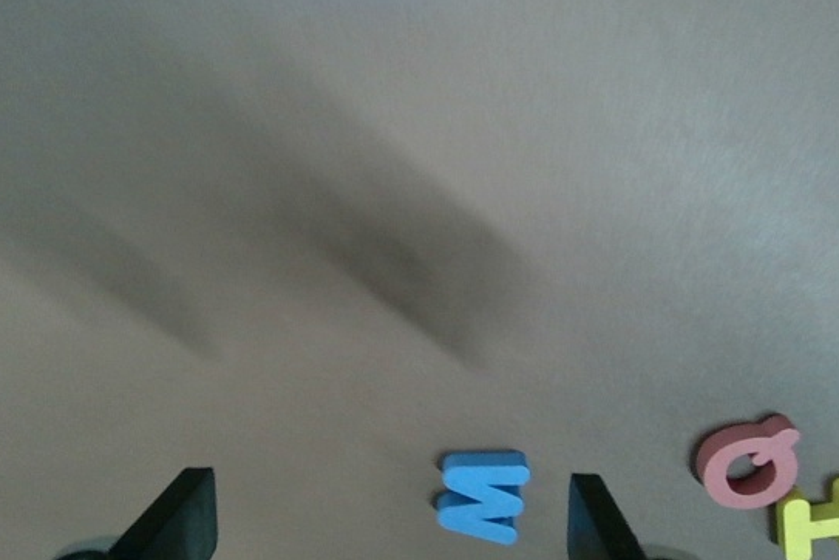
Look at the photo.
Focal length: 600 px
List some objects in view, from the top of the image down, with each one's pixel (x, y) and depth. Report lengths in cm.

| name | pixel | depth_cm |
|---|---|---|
| pink letter | [770, 443] | 20.7 |
| blue letter | [482, 500] | 22.2 |

